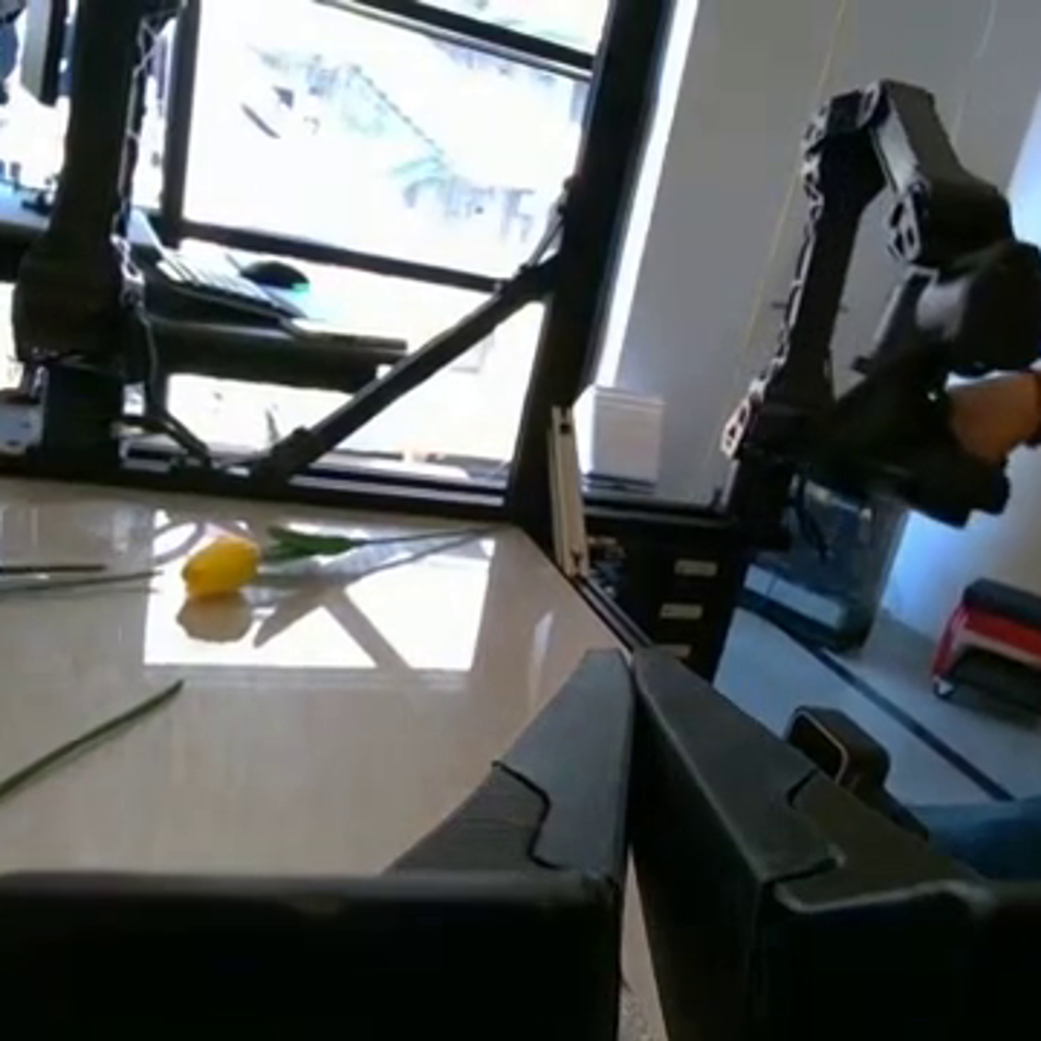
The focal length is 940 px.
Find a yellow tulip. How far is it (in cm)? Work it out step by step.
Location: (218, 573)
Edges: (183, 566), (255, 566)
Size in the image = 255 − 183 = 72 px
Real size ≈ 4.3 cm
Distance = focal length × real size ÷ size in the image = 940 × 4.3 ÷ 72 = 56.1 cm
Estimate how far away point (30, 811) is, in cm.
36.3
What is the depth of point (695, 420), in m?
3.61
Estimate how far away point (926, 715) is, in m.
3.06
